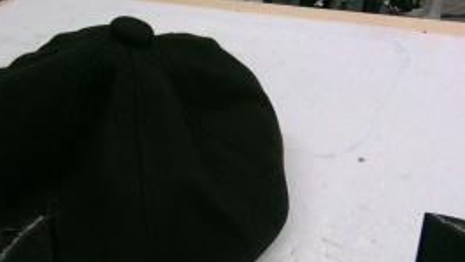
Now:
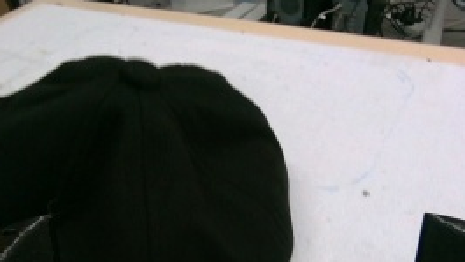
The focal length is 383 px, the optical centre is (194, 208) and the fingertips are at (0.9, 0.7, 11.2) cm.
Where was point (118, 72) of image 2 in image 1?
[109, 31]
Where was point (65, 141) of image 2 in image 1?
[58, 96]
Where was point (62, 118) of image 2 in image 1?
[54, 73]
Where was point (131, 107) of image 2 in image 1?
[123, 62]
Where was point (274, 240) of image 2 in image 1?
[269, 199]
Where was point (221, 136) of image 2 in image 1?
[215, 96]
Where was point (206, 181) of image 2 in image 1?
[200, 140]
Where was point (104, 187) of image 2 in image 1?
[97, 142]
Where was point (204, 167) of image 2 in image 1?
[198, 126]
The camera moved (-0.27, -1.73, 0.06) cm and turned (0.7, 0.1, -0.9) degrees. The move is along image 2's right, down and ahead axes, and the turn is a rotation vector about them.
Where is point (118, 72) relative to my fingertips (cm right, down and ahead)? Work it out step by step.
In image 1: (109, 31)
Lens distortion: small
Without the rotation = (109, 31) rotated by (-0.7, -0.1, 0.9) degrees = (112, 35)
Parallax in y = 35 - 72 = -37 px
Pixels from centre = 35 - 208 = -173 px
Depth = (focal length · move down - pixels from centre · move ahead) / parallax = (383 · (-1.73) - (-173) · 0.06) / (-37) = (-662.59 - (-10.38)) / (-37) = -652.21 / (-37) = 17.6 cm
Right of the camera = (x - centre x) · depth / focal length = (118 - 194) · 17.6 / 383 = -3.5 cm
Down from the camera = (y - centre y) · depth / focal length = (72 - 208) · 17.6 / 383 = -6.2 cm
Offset = (right, down, depth) - fingertips = (-3.5, -6.2, 17.6) - (0.9, 0.7, 11.2) = (-4.4, -6.9, 6.4) cm
If I closed now, would that point be between the fingertips? no
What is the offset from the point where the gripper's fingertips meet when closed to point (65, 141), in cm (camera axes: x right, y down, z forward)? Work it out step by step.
In image 1: (58, 96)
Lens distortion: small
Without the rotation = (58, 96) rotated by (-0.7, -0.1, 0.9) degrees = (59, 99)
Parallax in y = 99 - 141 = -42 px
Pixels from centre = 99 - 208 = -109 px
Depth = (focal length · move down - pixels from centre · move ahead) / parallax = (383 · (-1.73) - (-109) · 0.06) / (-42) = (-662.59 - (-6.54)) / (-42) = -656.05 / (-42) = 15.6 cm
Right of the camera = (x - centre x) · depth / focal length = (65 - 194) · 15.6 / 383 = -5.3 cm
Down from the camera = (y - centre y) · depth / focal length = (141 - 208) · 15.6 / 383 = -2.7 cm
Offset = (right, down, depth) - fingertips = (-5.3, -2.7, 15.6) - (0.9, 0.7, 11.2) = (-6.2, -3.4, 4.4) cm
If I closed now, would that point be between the fingertips? no
